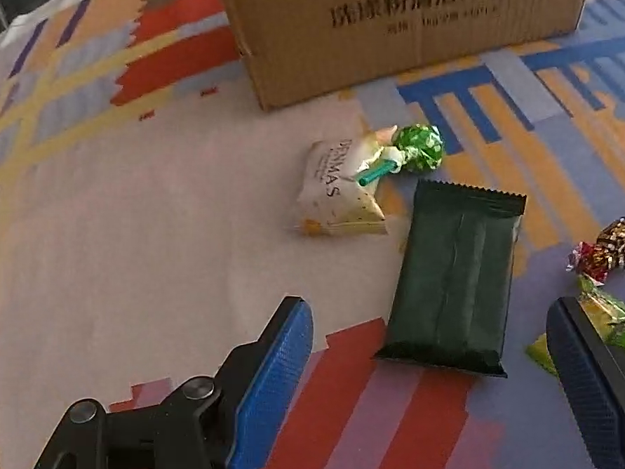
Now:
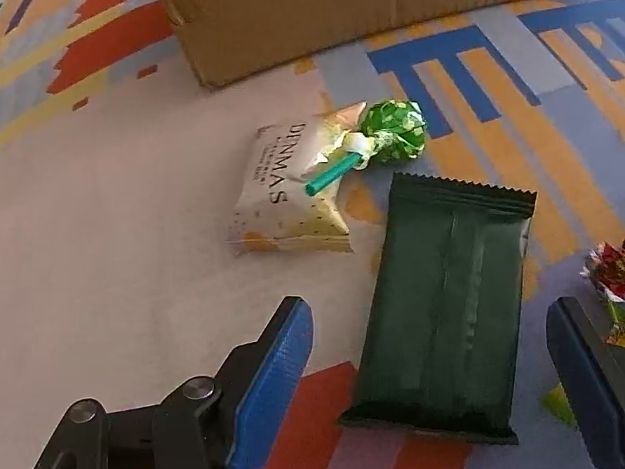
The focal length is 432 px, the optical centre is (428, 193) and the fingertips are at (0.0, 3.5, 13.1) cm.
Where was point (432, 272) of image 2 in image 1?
[445, 253]
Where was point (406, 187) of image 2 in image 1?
[427, 190]
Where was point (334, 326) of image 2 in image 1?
[369, 292]
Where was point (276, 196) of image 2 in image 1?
[331, 191]
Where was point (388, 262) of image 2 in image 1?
[412, 244]
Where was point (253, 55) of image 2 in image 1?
[306, 84]
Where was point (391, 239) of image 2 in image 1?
[415, 227]
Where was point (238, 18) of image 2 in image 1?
[296, 55]
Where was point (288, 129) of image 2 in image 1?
[338, 143]
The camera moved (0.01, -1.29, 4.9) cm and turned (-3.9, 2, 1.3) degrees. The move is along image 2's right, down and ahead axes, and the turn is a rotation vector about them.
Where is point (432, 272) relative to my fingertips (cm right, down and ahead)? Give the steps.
In image 1: (445, 253)
Lens distortion: small
With the camera's turn undone = (445, 253) rotated by (3.9, -2, -1.3) degrees = (431, 223)
Disparity in y = 223 − 272 = -49 px
Pixels from centre = 223 − 193 = 30 px
Depth = (focal length × move down − pixels from centre × move ahead) / disparity = (432 × (-1.29) − 30 × 4.9) / (-49) = (-557.28 − 147) / (-49) = -704.28 / (-49) = 14.4 cm
Right of the camera = (x − centre x) × depth / focal length = (432 − 428) × 14.4 / 432 = 0.1 cm
Down from the camera = (y − centre y) × depth / focal length = (272 − 193) × 14.4 / 432 = 2.6 cm
Offset = (right, down, depth) − fingertips = (0.1, 2.6, 14.4) − (0.0, 3.5, 13.1) = (0.1, -0.9, 1.3) cm
Between the fingers? no
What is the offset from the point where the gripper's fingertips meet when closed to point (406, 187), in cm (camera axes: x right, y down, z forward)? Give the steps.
In image 1: (427, 190)
Lens distortion: small
With the camera's turn undone = (427, 190) rotated by (3.9, -2, -1.3) degrees = (411, 161)
Disparity in y = 161 − 187 = -26 px
Pixels from centre = 161 − 193 = -32 px
Depth = (focal length × move down − pixels from centre × move ahead) / disparity = (432 × (-1.29) − (-32) × 4.9) / (-26) = (-557.28 − (-156.8)) / (-26) = -400.48 / (-26) = 15.4 cm
Right of the camera = (x − centre x) × depth / focal length = (406 − 428) × 15.4 / 432 = -0.8 cm
Down from the camera = (y − centre y) × depth / focal length = (187 − 193) × 15.4 / 432 = -0.2 cm
Offset = (right, down, depth) − fingertips = (-0.8, -0.2, 15.4) − (0.0, 3.5, 13.1) = (-0.8, -3.7, 2.3) cm
Between the fingers? no
